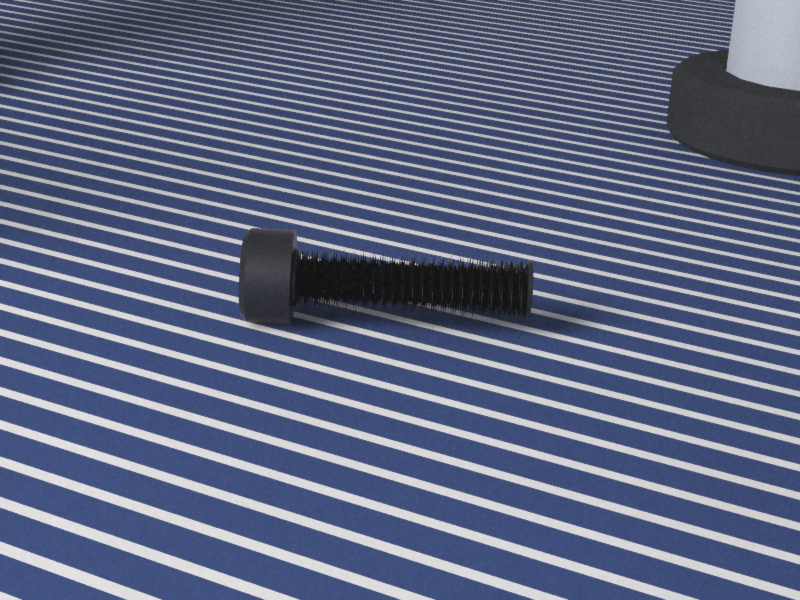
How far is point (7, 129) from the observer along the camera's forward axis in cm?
68.8

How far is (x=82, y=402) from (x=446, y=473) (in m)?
0.110

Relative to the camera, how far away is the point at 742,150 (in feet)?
2.245

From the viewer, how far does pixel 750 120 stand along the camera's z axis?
0.678 meters

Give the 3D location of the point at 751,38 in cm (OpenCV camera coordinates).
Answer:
(16.6, -12.3, 69.7)

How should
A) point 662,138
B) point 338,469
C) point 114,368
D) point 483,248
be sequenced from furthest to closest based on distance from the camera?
point 662,138 → point 483,248 → point 114,368 → point 338,469

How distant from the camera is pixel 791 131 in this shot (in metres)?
0.672

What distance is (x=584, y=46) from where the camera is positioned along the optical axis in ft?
3.048

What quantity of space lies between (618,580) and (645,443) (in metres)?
0.075

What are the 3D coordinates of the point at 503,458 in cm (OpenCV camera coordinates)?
(2.9, 4.4, 40.8)

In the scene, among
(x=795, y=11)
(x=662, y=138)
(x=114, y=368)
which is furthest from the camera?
(x=662, y=138)

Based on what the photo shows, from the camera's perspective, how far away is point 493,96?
79.5cm

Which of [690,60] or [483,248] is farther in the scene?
[690,60]

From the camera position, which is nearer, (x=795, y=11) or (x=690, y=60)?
(x=795, y=11)

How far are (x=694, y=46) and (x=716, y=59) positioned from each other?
8.18 inches

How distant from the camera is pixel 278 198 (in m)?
0.612

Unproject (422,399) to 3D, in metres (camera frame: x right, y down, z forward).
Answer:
(0.007, 0.030, 0.440)

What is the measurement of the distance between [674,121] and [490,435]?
34.3 centimetres

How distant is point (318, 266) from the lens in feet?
1.573

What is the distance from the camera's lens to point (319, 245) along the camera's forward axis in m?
0.561

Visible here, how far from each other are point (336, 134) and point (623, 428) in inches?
12.50

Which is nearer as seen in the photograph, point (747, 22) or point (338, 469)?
point (338, 469)
